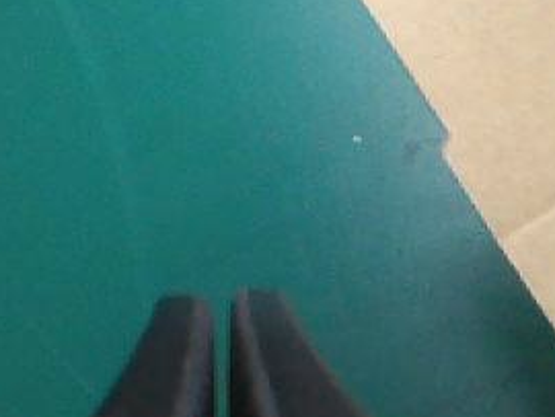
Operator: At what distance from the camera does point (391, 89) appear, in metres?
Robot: 0.422 m.
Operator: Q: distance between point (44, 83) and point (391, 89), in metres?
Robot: 0.162 m.
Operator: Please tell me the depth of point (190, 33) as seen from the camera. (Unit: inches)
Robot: 17.8 in.
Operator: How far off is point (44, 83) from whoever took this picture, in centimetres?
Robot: 46.5 cm.
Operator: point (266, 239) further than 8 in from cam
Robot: Yes.
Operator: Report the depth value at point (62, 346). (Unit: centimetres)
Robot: 42.8 cm.
